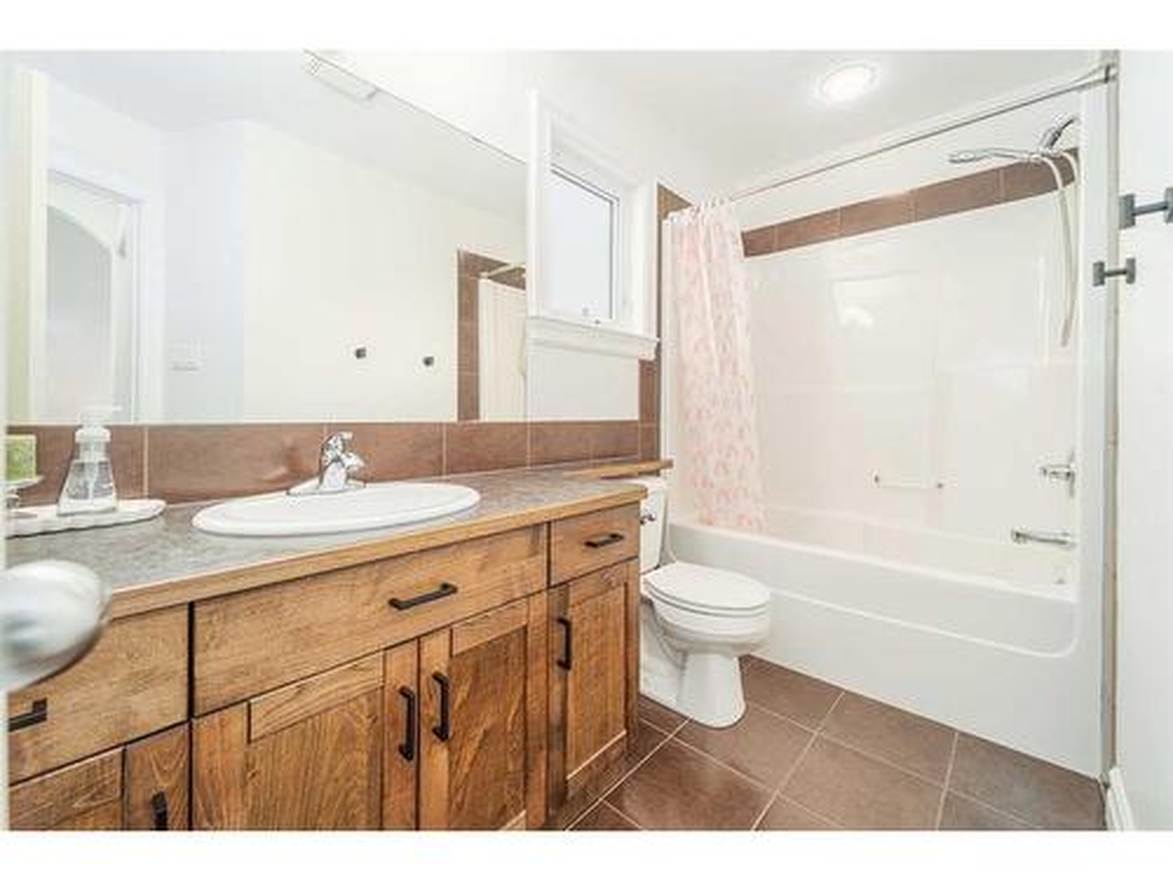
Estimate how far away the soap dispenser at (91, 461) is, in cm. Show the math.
Endpoints: (89, 407), (93, 513)
Real size ≈ 18.4 cm
Size in pixels = √((93 − 89)² + (513 − 407)²) = 106 px
Focal length ≈ 480 px
Depth = focal length × real size / size in pixels = 480 × 18.4 / 106 = 83.3 cm
